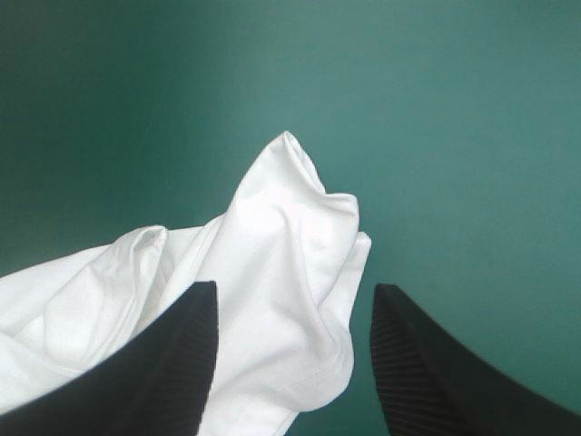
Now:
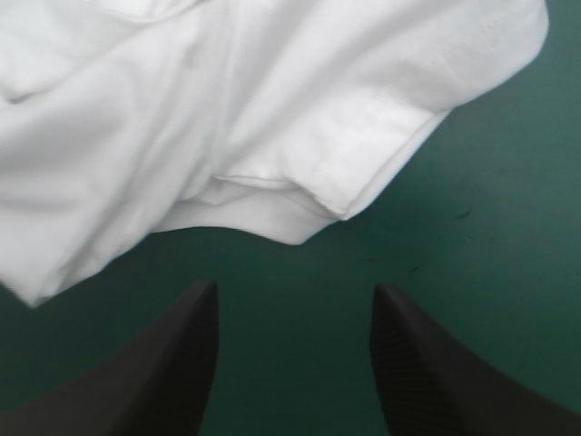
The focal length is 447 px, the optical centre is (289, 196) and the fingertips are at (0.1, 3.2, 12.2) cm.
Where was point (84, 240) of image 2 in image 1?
out of view
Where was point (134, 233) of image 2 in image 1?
out of view
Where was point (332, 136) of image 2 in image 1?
[223, 430]
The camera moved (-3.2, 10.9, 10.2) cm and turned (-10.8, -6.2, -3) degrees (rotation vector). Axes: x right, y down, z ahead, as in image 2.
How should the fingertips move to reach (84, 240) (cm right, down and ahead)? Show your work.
Same point in image 1: out of view, so can't triangulate
Depth by eye ≈ 19.7 cm
Right of the camera = (x − centre x) × depth ÷ focal length = (84 − 289) × 19.7 ÷ 447 = -9.0 cm
Down from the camera = (y − centre y) × depth ÷ focal length = (240 − 196) × 19.7 ÷ 447 = 1.9 cm
Offset = (right, down, depth) − fingertips = (-9.0, 1.9, 19.7) − (0.1, 3.2, 12.2) = (-9.1, -1.3, 7.5) cm
Would the fingertips close on that exact spot? no
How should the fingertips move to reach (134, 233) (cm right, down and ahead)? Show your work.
Same point in image 1: out of view, so can't triangulate
Depth by eye ≈ 19.8 cm
Right of the camera = (x − centre x) × depth ÷ focal length = (134 − 289) × 19.8 ÷ 447 = -6.9 cm
Down from the camera = (y − centre y) × depth ÷ focal length = (233 − 196) × 19.8 ÷ 447 = 1.6 cm
Offset = (right, down, depth) − fingertips = (-6.9, 1.6, 19.8) − (0.1, 3.2, 12.2) = (-7.0, -1.6, 7.6) cm
Would the fingertips close on that exact spot? no
